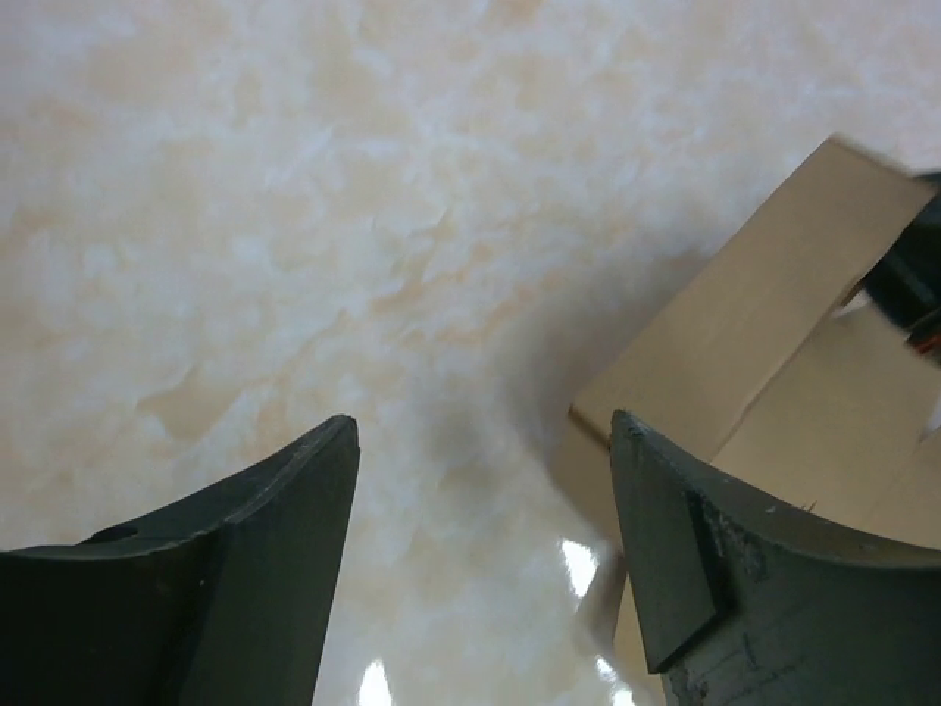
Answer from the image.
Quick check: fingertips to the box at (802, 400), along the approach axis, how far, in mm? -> 113
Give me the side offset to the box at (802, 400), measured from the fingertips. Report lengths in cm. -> right: 18.6
